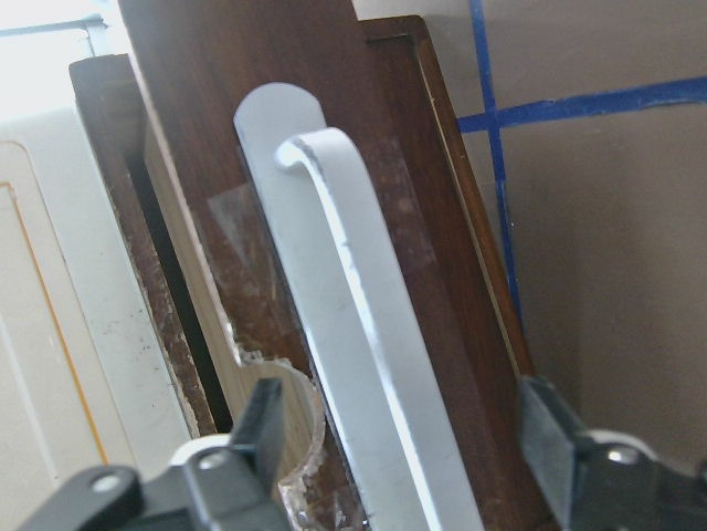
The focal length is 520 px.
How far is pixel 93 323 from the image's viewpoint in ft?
0.804

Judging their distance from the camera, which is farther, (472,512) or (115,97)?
(115,97)

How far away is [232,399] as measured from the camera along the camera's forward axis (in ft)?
0.831

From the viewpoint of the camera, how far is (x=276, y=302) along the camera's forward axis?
0.526 ft

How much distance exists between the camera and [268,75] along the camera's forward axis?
6.48 inches

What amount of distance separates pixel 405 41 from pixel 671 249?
7.41 inches

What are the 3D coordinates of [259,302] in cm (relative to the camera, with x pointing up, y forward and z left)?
(-1.2, 15.9, 3.2)

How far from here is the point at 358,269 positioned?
0.136 meters

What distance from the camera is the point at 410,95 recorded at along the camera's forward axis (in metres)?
0.310

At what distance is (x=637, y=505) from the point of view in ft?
0.267

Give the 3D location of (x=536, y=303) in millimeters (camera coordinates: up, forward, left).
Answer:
(-24, 312, -105)

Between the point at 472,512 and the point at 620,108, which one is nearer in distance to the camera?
the point at 472,512

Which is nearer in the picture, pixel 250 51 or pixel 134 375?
pixel 250 51

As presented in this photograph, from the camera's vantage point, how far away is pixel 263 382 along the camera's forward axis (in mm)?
143

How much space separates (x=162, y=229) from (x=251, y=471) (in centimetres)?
18.3

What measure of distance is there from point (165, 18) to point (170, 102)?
0.025m

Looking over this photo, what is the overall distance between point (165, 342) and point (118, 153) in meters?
0.095
